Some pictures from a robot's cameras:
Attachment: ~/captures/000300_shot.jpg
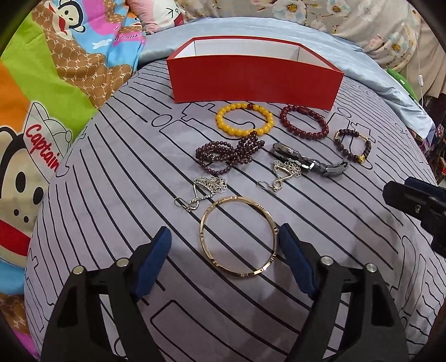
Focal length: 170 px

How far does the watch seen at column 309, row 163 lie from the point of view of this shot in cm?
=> 14.3
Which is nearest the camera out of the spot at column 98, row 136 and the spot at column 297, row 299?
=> spot at column 297, row 299
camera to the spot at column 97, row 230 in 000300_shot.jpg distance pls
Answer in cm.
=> 11.9
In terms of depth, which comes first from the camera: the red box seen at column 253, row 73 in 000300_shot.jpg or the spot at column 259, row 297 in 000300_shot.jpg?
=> spot at column 259, row 297 in 000300_shot.jpg
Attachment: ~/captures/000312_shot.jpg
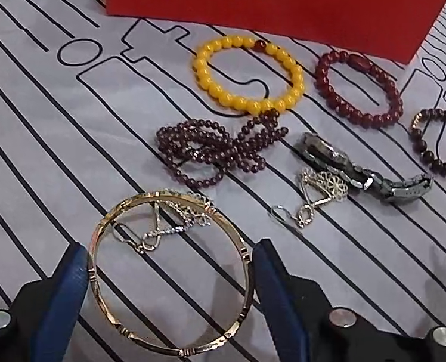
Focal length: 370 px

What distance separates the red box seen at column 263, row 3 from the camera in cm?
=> 20.9
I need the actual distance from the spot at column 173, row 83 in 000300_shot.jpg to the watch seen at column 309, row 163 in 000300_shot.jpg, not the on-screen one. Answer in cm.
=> 18.4
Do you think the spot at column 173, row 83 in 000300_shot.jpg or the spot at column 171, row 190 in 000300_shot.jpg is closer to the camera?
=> spot at column 171, row 190 in 000300_shot.jpg
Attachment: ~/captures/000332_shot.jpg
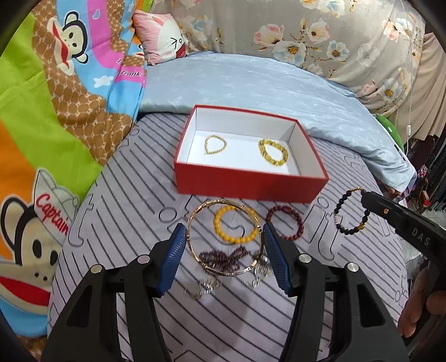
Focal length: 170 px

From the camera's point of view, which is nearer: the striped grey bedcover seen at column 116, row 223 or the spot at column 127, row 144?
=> striped grey bedcover seen at column 116, row 223
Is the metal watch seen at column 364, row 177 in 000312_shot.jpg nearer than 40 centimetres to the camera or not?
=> yes
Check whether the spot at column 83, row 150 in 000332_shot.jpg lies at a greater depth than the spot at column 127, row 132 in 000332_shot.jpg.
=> no
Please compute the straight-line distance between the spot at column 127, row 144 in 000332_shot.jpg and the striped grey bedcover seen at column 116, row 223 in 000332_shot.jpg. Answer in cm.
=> 18.7
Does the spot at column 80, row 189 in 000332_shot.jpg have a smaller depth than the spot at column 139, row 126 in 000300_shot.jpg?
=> no
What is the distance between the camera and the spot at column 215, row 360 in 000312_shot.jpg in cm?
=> 13.2
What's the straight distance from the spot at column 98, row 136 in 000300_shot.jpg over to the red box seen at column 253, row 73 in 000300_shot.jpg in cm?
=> 21.7
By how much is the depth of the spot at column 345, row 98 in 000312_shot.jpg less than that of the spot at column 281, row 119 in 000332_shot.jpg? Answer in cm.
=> 13.3
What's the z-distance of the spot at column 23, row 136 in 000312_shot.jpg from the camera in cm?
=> 15.8
